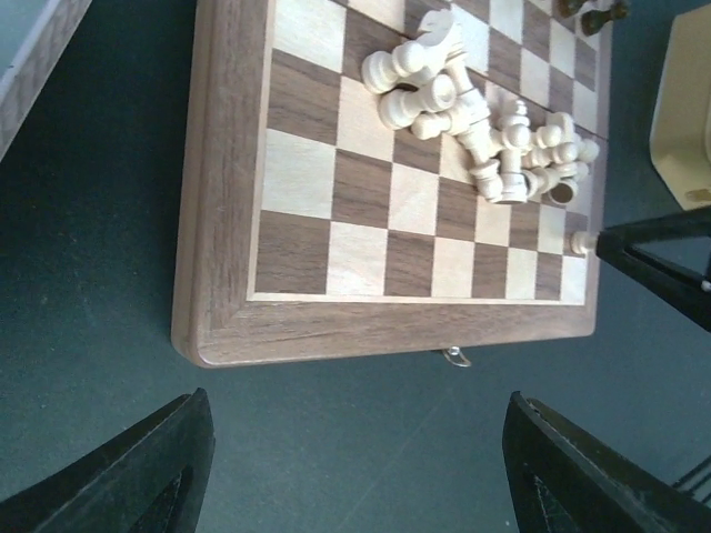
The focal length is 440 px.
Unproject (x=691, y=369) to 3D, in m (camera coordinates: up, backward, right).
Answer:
(-0.122, -0.526, 0.409)

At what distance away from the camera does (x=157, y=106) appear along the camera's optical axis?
0.16 meters

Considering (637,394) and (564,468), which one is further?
(637,394)

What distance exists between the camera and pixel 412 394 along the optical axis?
9.52 inches

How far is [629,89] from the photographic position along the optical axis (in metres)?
0.40

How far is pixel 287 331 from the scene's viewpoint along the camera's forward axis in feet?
0.54

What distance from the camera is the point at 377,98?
188 millimetres

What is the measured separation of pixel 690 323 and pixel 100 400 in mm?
613

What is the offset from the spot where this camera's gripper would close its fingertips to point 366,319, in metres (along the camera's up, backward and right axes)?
(0.012, -0.093, 0.003)

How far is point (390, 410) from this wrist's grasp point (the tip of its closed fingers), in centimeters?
14.3

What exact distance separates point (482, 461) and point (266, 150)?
238 mm

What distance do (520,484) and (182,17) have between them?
186mm

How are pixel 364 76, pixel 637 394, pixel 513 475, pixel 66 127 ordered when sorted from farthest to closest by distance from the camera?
pixel 637 394, pixel 364 76, pixel 66 127, pixel 513 475

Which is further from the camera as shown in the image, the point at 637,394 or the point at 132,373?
the point at 637,394

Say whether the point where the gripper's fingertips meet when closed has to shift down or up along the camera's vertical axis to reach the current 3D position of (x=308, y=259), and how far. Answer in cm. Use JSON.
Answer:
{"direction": "up", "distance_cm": 3.7}

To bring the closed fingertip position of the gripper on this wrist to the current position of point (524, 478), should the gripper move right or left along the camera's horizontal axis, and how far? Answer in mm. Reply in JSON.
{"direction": "right", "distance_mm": 32}

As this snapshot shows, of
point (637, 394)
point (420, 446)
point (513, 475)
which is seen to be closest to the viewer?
point (513, 475)

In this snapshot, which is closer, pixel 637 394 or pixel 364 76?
pixel 364 76

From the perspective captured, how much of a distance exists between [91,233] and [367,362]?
0.14 metres

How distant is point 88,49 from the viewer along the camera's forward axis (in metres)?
0.14

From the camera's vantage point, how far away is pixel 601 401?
15.01 inches

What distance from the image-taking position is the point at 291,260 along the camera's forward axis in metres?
0.17

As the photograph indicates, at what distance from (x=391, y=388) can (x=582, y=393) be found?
0.22m

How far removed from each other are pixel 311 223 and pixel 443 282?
0.08 meters

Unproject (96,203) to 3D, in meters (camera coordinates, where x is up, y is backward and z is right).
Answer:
(0.023, -0.148, -0.090)

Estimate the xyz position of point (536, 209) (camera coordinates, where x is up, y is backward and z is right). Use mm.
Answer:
(37, -264, 109)

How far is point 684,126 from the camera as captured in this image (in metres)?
0.41
